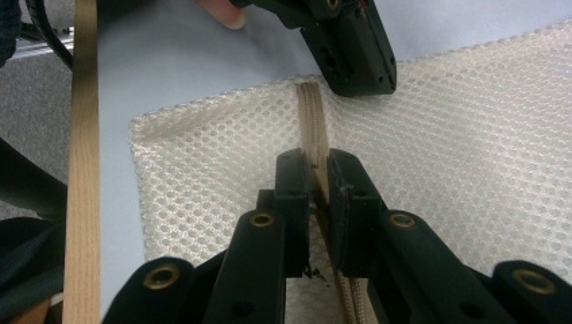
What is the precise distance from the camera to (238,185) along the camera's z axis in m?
0.103

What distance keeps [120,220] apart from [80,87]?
0.102 meters

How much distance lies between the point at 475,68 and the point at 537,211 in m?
0.069

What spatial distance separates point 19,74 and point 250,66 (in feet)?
3.866

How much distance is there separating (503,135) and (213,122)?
123 millimetres

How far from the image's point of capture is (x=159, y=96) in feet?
0.466

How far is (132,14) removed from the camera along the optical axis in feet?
0.539

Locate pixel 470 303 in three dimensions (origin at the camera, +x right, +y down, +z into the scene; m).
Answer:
(0.029, 0.022, 0.046)

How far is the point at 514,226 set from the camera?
0.110m

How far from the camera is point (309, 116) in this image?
116 mm

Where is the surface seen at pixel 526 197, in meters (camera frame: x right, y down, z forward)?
(0.094, 0.014, 0.114)

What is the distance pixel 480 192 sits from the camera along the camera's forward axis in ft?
0.382

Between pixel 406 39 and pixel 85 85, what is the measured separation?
0.182 m

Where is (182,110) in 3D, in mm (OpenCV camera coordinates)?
(-46, -23, 131)

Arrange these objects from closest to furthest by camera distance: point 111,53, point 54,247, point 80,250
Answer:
point 80,250, point 111,53, point 54,247

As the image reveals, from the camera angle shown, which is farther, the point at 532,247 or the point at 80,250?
the point at 80,250

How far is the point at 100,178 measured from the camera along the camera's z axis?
0.413ft

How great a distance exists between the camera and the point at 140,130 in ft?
0.422

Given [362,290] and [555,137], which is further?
[555,137]

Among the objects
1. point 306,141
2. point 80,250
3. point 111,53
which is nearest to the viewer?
point 306,141

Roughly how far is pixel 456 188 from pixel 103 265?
14.2cm

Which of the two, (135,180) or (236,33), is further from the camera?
(236,33)

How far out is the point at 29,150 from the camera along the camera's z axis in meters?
0.836
